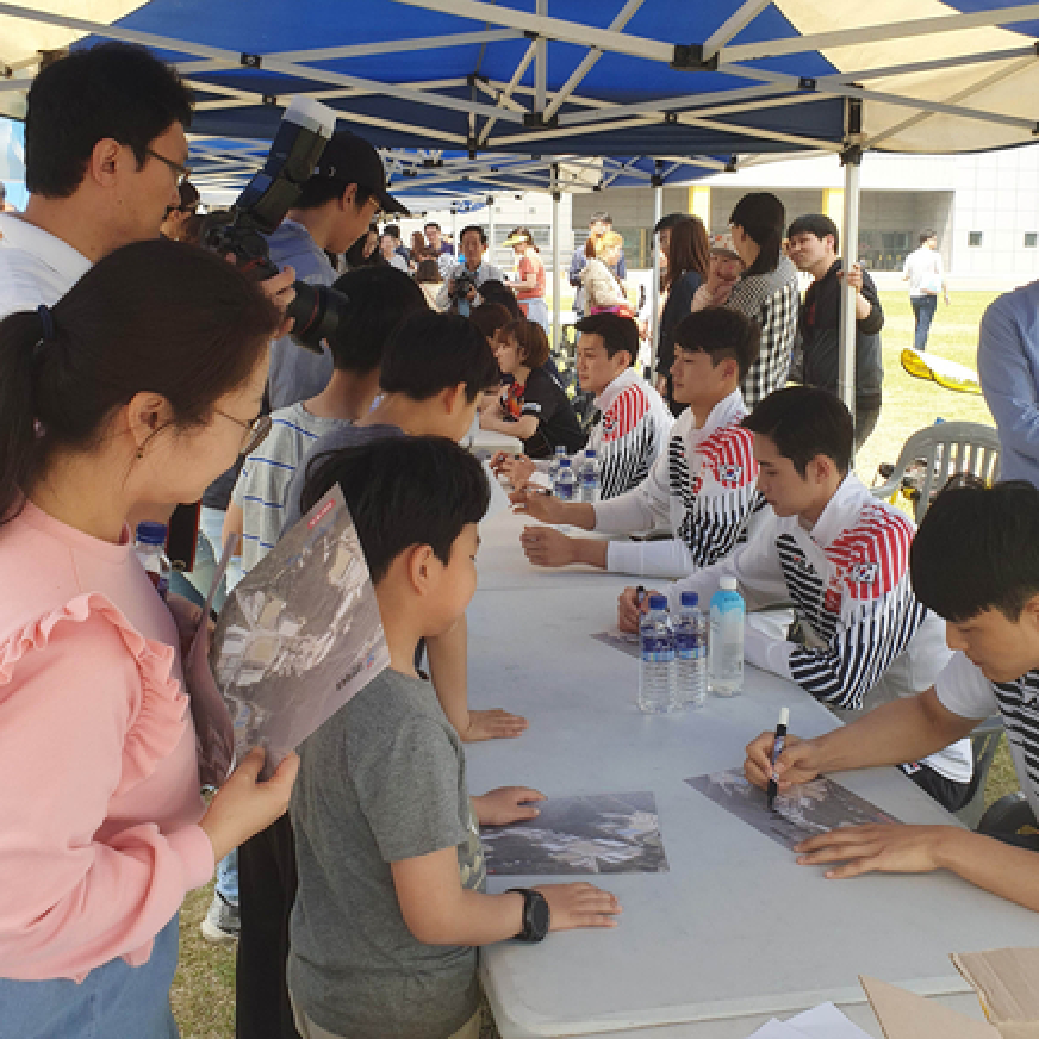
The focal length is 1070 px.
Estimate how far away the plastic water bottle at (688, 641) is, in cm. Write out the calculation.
Endpoints: (690, 590), (690, 707)
Actual span: about 21.5 cm
Apparent span = 707 - 590 = 117 px
Depth = focal length * actual span / apparent span = 1070 * 21.5 / 117 = 196.6 cm
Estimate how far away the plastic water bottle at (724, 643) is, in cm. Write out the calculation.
Endpoints: (728, 574), (725, 697)
Actual span: about 23.7 cm
Apparent span = sqrt((728 - 725)^2 + (697 - 574)^2) = 123 px
Depth = focal length * actual span / apparent span = 1070 * 23.7 / 123 = 206.2 cm
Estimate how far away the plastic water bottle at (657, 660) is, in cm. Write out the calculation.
Endpoints: (657, 593), (657, 713)
Actual span: about 21.9 cm
Apparent span = 713 - 593 = 120 px
Depth = focal length * actual span / apparent span = 1070 * 21.9 / 120 = 195.3 cm
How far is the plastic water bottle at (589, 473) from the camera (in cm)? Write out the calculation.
Endpoints: (588, 449), (590, 503)
Actual span: about 22.0 cm
Apparent span = sqrt((590 - 588)^2 + (503 - 449)^2) = 54 px
Depth = focal length * actual span / apparent span = 1070 * 22.0 / 54 = 435.9 cm
